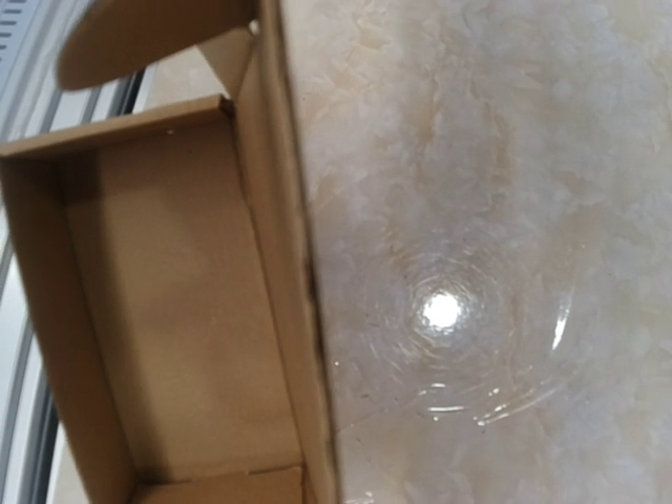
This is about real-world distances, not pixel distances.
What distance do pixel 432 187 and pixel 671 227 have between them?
164mm

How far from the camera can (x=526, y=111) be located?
336 millimetres

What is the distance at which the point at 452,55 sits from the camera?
0.346 m

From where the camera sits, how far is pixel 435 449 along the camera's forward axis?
288 millimetres

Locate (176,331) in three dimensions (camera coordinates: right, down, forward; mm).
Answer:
(-77, 39, 259)

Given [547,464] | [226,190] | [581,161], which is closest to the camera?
[226,190]

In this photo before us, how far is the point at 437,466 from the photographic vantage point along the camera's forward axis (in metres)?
0.286

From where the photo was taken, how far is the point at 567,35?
13.80 inches

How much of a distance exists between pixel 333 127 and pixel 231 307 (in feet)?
0.451

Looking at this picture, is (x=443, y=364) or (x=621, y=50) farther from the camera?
(x=621, y=50)

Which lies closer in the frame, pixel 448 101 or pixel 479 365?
pixel 479 365

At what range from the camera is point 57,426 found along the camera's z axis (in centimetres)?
29.6

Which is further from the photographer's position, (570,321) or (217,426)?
(570,321)

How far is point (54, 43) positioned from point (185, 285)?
232 millimetres

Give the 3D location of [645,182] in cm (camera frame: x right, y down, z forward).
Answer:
(20.9, -4.7, 32.4)

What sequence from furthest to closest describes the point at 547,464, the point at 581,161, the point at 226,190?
1. the point at 581,161
2. the point at 547,464
3. the point at 226,190

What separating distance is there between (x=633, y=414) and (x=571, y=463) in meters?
0.050

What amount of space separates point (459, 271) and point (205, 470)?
0.593 feet

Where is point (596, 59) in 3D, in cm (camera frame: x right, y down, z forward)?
(19.0, -13.8, 34.6)

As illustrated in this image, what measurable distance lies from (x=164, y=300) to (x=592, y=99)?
303mm

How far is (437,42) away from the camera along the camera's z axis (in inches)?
13.70

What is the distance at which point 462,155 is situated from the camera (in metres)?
0.329

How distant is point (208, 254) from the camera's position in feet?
0.848
